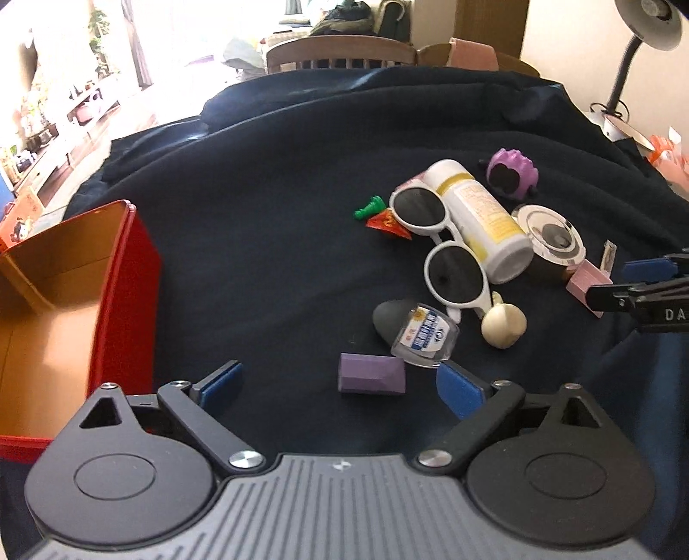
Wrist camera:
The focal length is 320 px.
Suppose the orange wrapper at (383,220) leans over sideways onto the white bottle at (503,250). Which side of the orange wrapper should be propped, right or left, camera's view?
right
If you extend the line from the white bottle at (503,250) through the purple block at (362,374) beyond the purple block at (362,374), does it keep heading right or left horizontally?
left
